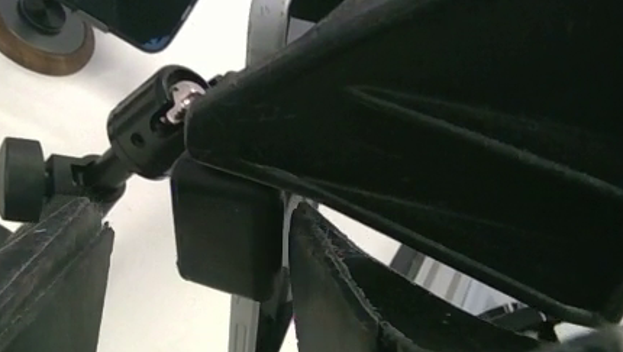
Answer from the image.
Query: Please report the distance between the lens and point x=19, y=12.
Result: 40 cm.
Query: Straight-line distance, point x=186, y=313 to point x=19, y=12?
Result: Estimated: 23 cm.
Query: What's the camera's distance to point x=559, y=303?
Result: 11 cm, roughly.
